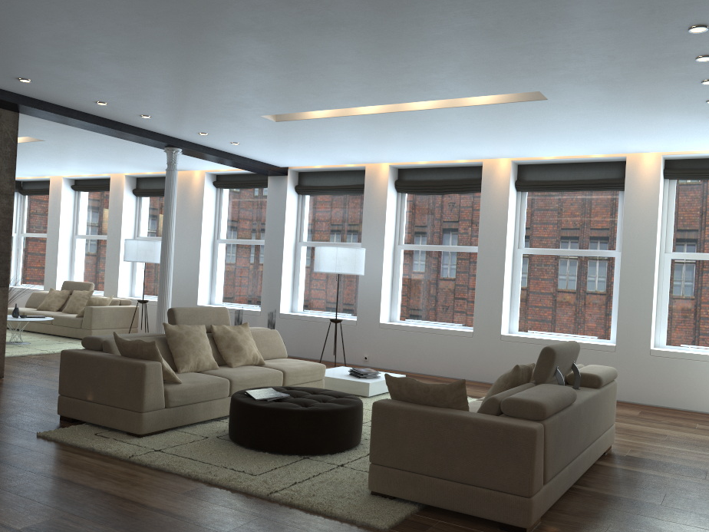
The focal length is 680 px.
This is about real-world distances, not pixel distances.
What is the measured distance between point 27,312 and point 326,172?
5.89 metres

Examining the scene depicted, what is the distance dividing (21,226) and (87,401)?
36.6 ft

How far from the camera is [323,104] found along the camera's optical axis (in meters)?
6.68

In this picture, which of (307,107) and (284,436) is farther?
(307,107)

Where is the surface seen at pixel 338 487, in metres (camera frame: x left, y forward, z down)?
(0.10, 4.22, 1.38)

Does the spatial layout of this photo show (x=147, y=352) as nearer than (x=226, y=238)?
Yes

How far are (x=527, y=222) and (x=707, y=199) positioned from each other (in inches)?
86.3

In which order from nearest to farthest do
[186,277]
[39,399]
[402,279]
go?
[39,399], [402,279], [186,277]

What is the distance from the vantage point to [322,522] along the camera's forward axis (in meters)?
3.66

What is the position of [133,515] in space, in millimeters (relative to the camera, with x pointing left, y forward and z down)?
(1178, 3594, 1327)

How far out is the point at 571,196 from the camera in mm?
9071

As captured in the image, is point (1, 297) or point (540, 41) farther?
point (1, 297)

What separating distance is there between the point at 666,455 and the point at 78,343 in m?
8.61

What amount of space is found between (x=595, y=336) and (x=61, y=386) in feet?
21.0

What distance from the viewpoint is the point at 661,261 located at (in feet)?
27.7

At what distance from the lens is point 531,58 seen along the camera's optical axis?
4991mm

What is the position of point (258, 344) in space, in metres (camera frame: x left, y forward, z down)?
(1.02, 7.20, 0.83)

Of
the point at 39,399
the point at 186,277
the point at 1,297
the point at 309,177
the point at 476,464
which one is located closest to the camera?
the point at 476,464

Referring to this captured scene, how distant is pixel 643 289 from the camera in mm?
8226

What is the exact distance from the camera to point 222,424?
572 cm

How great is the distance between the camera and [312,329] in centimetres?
1062

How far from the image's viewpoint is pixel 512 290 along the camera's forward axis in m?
9.37

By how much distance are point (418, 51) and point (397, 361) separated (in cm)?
569
